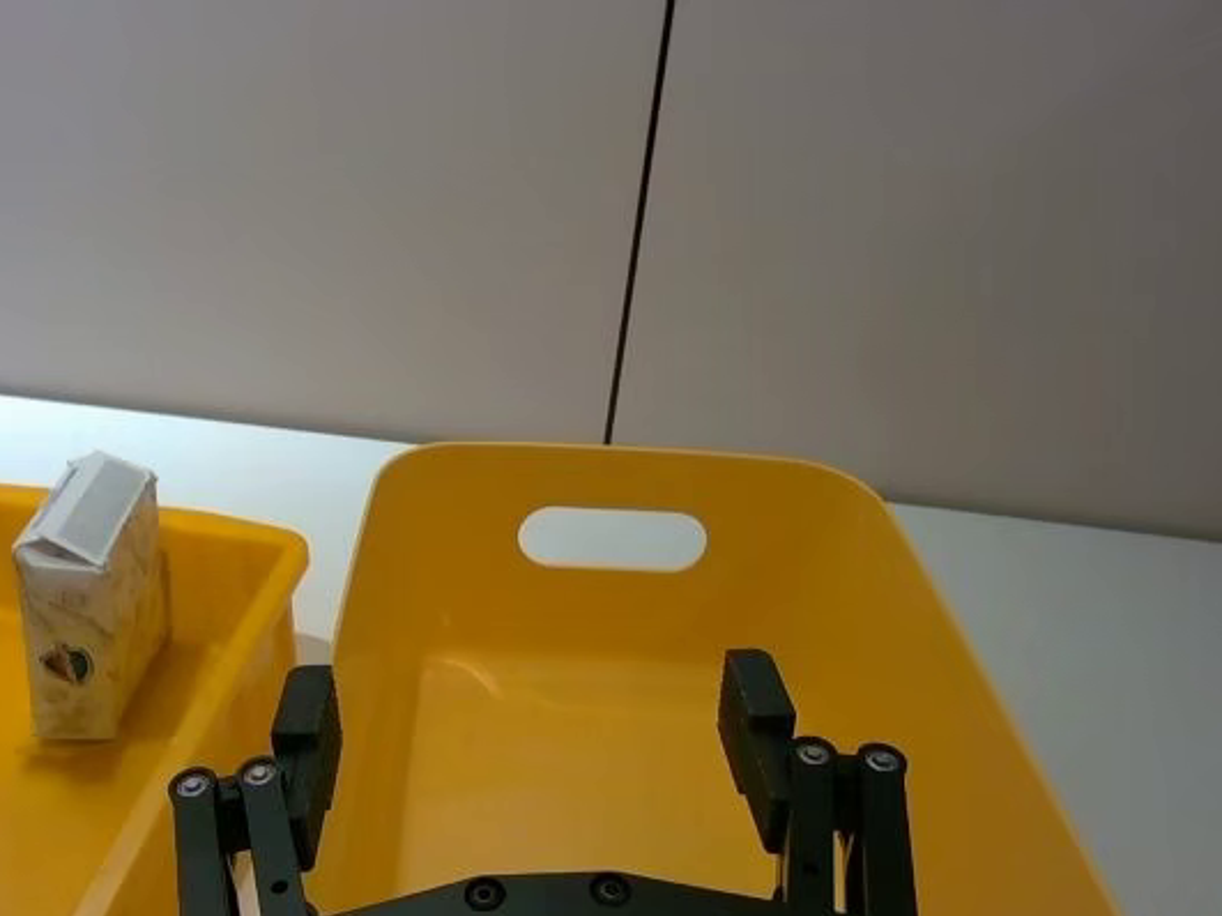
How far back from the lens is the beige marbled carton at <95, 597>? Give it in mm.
313
